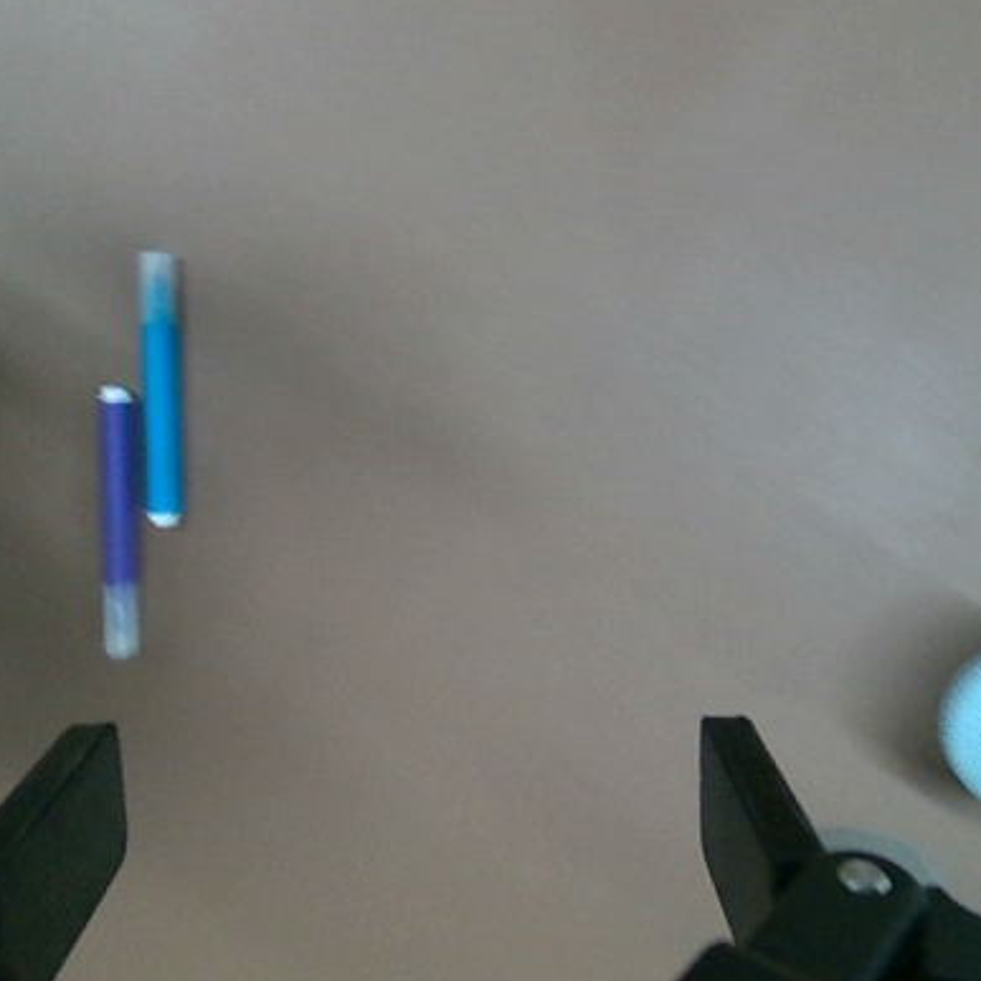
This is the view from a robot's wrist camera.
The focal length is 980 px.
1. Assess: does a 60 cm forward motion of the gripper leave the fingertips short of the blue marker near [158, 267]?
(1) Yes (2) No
(2) No
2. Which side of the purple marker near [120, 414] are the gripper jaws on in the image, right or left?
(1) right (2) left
(1) right
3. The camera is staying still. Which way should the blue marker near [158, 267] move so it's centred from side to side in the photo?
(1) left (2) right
(2) right
